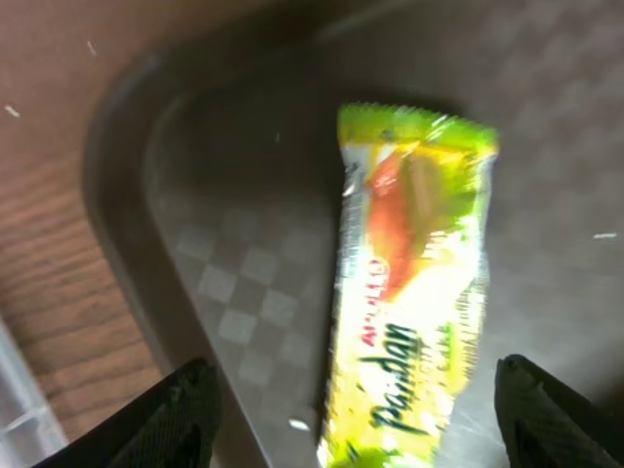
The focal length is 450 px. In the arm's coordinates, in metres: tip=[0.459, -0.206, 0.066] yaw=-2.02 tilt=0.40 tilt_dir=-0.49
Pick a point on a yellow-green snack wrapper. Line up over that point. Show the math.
Yellow-green snack wrapper: at (419, 153)
Going straight down, the gripper lands at: (347, 312)
Offset right in the image ≈ 0.024 m
Offset up in the image ≈ 0.055 m
Image right, in the arm's axes = (cos(yaw), sin(yaw)) = (cos(-2.02), sin(-2.02)) = (-0.434, -0.901)
Image up, in the arm's axes = (-sin(yaw), cos(yaw)) = (0.901, -0.434)
Move = offset right × image right + offset up × image up = 0.024 × (-0.434, -0.901) + 0.055 × (0.901, -0.434) = (0.039, -0.045) m
Goal = tip + move = (0.459, -0.206) + (0.039, -0.045) = (0.498, -0.251) m
Distance to move = √(0.039² + (-0.045)²) = 0.060 m
Lined up to begin with (within 0.02 m)? 0.060 ≥ 0.02, so no
